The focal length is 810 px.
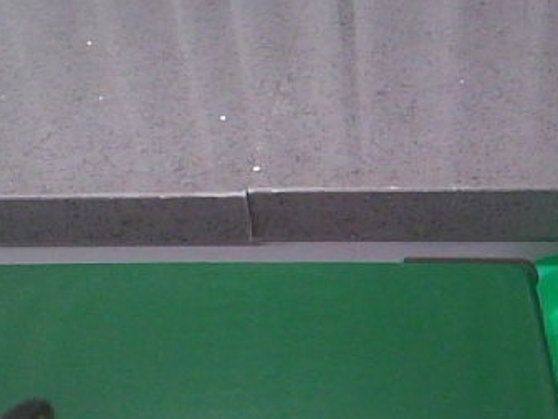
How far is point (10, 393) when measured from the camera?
1.422 ft

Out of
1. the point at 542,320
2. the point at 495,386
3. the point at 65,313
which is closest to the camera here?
the point at 495,386

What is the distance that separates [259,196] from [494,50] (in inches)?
11.27

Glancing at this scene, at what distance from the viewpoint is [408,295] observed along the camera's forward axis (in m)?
0.467

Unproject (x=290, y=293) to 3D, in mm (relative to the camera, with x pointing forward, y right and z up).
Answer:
(478, 7, -50)

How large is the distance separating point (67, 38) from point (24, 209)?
0.979ft

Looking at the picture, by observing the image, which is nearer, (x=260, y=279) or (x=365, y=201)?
(x=260, y=279)

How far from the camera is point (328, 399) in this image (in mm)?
408

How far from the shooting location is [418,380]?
0.413 metres

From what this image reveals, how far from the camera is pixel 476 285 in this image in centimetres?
46.9

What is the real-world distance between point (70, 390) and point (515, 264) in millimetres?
263

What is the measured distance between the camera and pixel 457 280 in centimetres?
47.3

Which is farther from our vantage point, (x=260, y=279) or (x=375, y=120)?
(x=375, y=120)

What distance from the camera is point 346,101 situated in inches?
25.07

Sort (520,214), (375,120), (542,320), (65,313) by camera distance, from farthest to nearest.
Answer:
(375,120) > (520,214) > (65,313) > (542,320)

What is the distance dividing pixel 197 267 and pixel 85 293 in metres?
0.068

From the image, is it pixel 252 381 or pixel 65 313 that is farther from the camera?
pixel 65 313

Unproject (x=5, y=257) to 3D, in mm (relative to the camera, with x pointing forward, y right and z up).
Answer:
(578, -189, -34)

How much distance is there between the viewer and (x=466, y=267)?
0.482m

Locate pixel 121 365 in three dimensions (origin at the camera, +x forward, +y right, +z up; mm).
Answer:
(443, -85, -84)

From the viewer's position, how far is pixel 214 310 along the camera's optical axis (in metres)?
0.472

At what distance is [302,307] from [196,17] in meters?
0.448

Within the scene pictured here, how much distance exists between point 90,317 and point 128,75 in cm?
30.0
